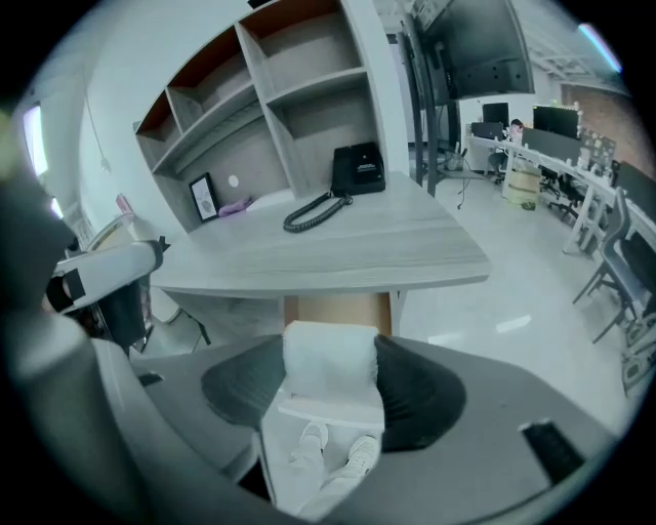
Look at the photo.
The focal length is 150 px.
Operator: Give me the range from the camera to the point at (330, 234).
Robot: 241 millimetres.
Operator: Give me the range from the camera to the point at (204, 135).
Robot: 395 millimetres.
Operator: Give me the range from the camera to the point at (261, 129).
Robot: 410 millimetres.
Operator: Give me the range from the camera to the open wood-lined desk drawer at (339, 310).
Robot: 290 millimetres.
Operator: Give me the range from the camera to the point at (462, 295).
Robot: 787 millimetres.
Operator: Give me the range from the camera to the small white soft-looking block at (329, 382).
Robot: 96 millimetres.
